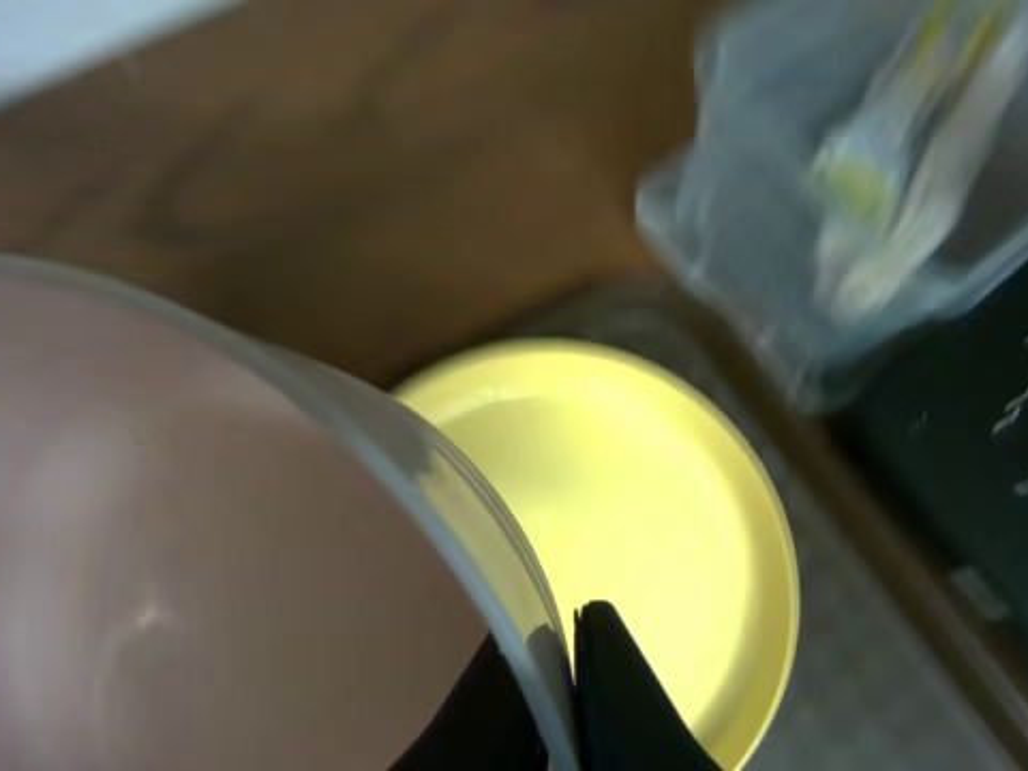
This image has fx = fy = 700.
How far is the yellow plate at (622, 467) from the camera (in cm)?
26.6
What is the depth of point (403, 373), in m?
0.305
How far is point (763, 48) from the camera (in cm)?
26.3
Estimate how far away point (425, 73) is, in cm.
36.0
